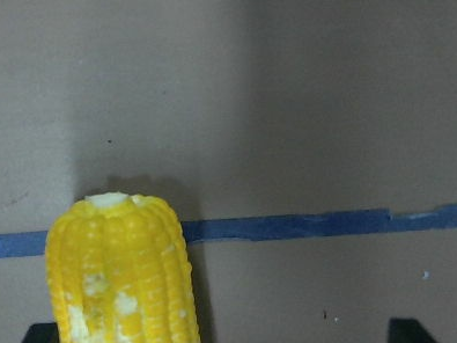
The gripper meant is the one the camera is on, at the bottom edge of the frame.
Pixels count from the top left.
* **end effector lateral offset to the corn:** 0.03 m left
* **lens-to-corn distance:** 0.17 m
